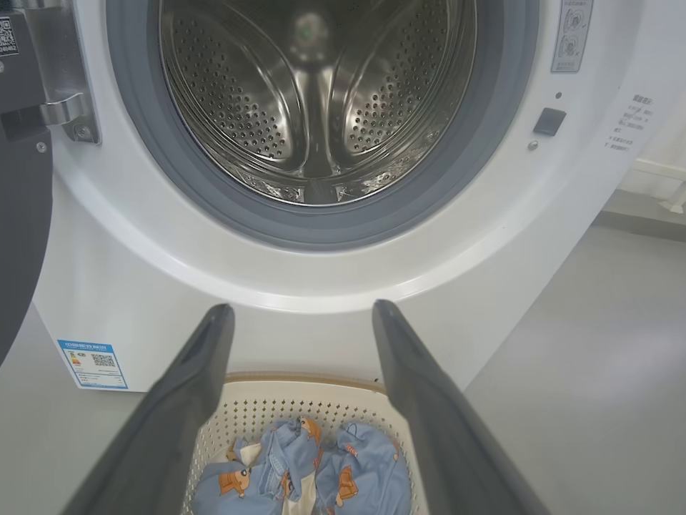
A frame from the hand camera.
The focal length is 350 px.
<question>Find the distance between the spot at (163, 352) and the camera.</question>
<answer>approx. 42.9 cm</answer>
<question>How far does the camera sit from the spot at (33, 363)?</question>
<answer>approx. 49.5 cm</answer>
<question>If I'm looking through this camera, how far away is the spot at (209, 198)?</question>
<answer>approx. 32.6 cm</answer>
<question>Depth reading at the spot at (557, 250)?</question>
<answer>approx. 40.0 cm</answer>
